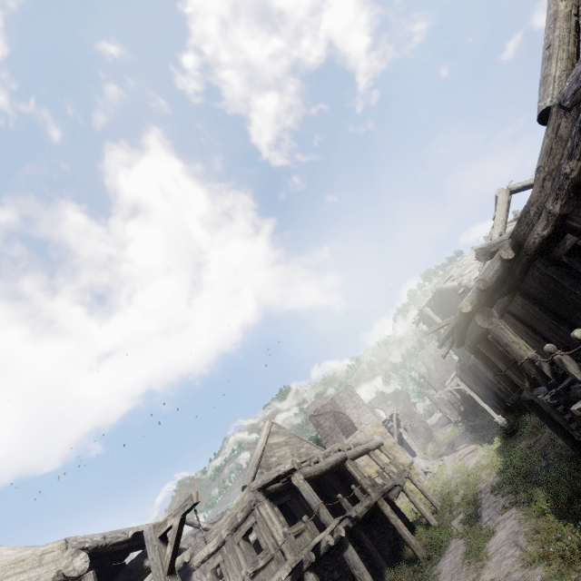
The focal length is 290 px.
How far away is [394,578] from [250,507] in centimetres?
669

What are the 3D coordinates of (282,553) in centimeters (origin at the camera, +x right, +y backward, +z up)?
(-29, -1081, -978)

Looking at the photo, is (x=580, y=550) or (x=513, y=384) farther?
(x=513, y=384)

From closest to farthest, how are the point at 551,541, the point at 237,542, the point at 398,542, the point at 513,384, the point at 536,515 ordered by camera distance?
the point at 551,541 < the point at 536,515 < the point at 513,384 < the point at 237,542 < the point at 398,542

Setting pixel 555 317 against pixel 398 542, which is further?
pixel 398 542

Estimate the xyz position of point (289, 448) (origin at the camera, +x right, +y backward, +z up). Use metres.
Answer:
(-0.08, -16.92, -9.17)

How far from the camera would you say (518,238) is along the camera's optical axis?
775 centimetres

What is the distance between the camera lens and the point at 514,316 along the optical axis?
37.4 feet

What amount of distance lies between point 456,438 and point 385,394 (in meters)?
17.3

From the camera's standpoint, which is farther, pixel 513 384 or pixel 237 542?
pixel 237 542

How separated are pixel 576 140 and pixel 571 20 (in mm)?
2271

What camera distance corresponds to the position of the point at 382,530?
51.7ft

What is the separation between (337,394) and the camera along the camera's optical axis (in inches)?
1271

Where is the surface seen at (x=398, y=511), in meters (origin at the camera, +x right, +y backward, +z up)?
(7.06, -18.91, -14.39)

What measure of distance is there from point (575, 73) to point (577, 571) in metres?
8.05

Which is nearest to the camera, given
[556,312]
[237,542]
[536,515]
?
[536,515]

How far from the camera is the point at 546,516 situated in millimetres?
7512

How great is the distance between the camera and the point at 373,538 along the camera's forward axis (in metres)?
14.9

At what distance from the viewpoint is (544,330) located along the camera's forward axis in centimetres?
1037

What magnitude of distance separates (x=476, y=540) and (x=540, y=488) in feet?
9.06

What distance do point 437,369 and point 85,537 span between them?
5369 cm

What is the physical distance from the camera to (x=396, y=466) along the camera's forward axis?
60.7 ft

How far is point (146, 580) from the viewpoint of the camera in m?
15.4
